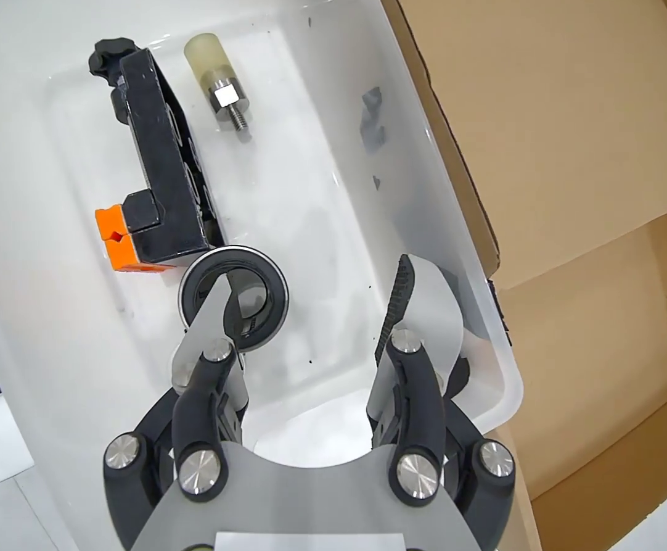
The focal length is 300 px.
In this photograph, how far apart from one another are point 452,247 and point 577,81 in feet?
0.58

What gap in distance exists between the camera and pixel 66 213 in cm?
18.3

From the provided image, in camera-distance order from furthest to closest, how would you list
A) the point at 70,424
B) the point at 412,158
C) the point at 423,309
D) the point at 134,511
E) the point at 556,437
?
the point at 556,437 > the point at 70,424 > the point at 412,158 > the point at 423,309 > the point at 134,511

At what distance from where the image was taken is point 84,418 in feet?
0.60

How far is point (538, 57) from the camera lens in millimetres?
194

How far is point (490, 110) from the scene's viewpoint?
0.18m

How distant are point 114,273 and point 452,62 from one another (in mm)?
253

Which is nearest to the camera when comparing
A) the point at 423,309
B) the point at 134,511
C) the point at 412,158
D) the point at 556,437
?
the point at 134,511

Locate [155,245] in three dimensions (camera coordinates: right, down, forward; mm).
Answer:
(-87, -13, 138)

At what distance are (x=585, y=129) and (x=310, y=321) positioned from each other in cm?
23.2

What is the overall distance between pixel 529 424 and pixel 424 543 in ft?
0.86

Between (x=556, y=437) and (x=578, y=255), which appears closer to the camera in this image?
(x=578, y=255)

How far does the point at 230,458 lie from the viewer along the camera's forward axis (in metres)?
0.06

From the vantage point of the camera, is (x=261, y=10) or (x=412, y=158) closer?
(x=412, y=158)

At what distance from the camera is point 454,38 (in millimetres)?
181

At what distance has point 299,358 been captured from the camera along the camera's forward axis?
211 mm

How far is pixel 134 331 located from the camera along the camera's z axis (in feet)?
0.62

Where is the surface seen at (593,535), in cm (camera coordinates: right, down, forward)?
(19.3, 19.2, 20.6)

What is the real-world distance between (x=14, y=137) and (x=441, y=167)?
265 mm

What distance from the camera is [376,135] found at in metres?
0.17

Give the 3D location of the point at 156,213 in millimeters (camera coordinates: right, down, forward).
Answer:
(-86, -28, 137)

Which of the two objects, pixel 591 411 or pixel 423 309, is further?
pixel 591 411

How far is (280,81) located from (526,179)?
0.590 ft
